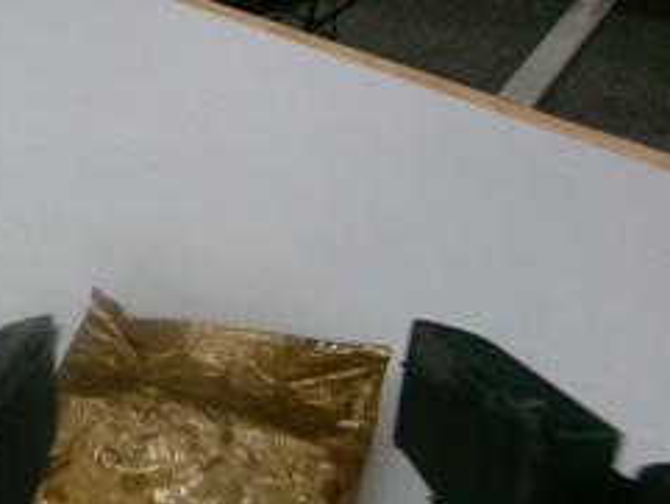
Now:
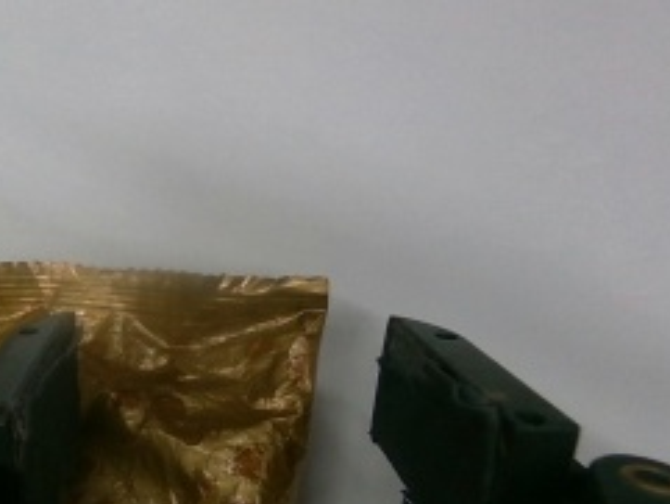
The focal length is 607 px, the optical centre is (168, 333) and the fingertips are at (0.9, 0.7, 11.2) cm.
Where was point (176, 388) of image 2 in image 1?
[280, 410]
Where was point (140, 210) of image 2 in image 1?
[259, 293]
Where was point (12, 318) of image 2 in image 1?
[164, 357]
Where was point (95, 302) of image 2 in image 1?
[223, 349]
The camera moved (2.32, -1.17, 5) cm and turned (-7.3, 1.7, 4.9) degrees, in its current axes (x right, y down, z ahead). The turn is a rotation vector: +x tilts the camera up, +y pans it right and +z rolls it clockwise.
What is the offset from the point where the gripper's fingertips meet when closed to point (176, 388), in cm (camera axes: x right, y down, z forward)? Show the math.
Match in image 1: (280, 410)
Lens distortion: small
Corrected for the turn = (280, 410) rotated by (7.3, -1.7, -4.9) degrees = (264, 323)
Parallax in x = 264 - 176 = 88 px
Pixels from centre = 264 - 168 = 96 px
Depth = (focal length · move right - pixels from centre · move ahead) / parallax = (607 · 2.32 - 96 · 5) / 88 = (1408.24 - 480) / 88 = 928.24 / 88 = 10.5 cm
Right of the camera = (x - centre x) · depth / focal length = (176 - 168) · 10.5 / 607 = 0.1 cm
Down from the camera = (y - centre y) · depth / focal length = (388 - 333) · 10.5 / 607 = 1.0 cm
Offset = (right, down, depth) - fingertips = (0.1, 1.0, 10.5) - (0.9, 0.7, 11.2) = (-0.8, 0.3, -0.7) cm
Is that point where the fingertips would close? yes
